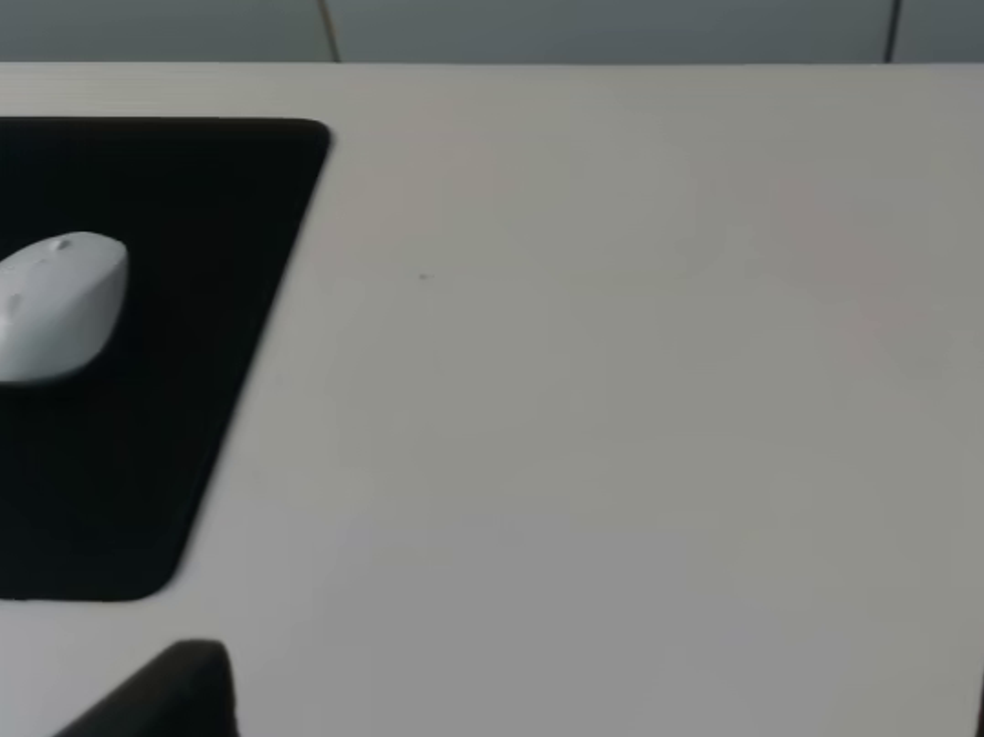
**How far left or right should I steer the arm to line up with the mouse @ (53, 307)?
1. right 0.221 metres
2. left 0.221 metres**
2

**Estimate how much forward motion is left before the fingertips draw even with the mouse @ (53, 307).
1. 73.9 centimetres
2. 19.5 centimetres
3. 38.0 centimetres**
3

